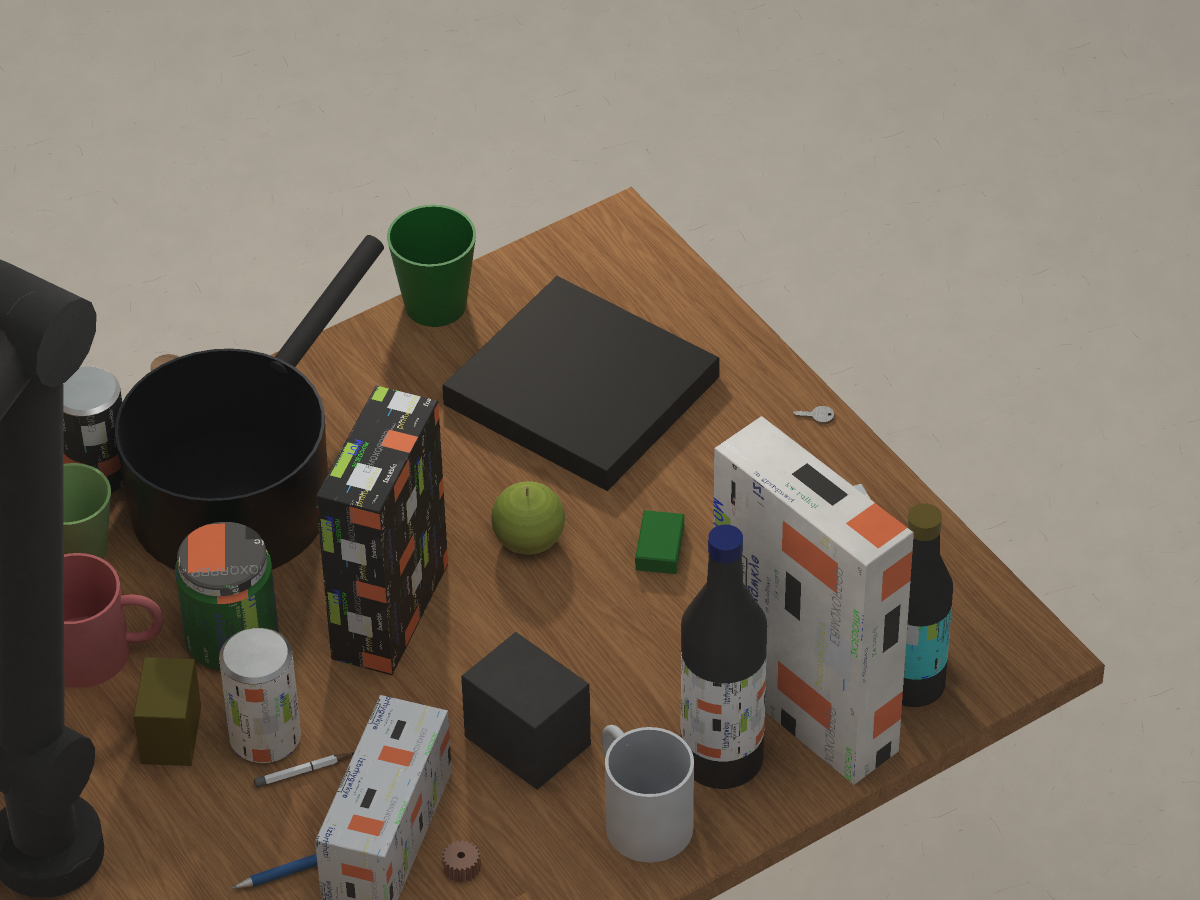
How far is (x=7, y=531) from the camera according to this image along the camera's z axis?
3.247 m

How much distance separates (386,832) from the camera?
344.2 cm

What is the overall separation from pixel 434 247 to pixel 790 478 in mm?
699

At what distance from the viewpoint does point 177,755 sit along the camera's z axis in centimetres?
359.9

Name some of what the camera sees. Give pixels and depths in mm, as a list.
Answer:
- cup (433, 262): 4016 mm
- box (384, 802): 3464 mm

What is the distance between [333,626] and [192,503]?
0.584 feet

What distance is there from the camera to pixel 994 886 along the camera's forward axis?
4.613m

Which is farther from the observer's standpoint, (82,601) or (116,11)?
(116,11)

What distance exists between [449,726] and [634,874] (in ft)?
0.793

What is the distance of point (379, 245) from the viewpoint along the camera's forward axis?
3.876 meters

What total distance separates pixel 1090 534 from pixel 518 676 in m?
1.590

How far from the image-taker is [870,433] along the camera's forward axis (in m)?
3.886

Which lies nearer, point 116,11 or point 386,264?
point 386,264

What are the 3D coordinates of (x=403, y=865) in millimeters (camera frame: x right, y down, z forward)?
(-175, 369, 3496)

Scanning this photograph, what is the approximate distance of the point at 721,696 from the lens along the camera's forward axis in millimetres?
3488

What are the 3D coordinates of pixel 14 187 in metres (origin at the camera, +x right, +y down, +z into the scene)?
(-0.811, -0.364, 5.453)

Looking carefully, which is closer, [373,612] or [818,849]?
[373,612]

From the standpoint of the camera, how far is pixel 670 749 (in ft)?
11.558
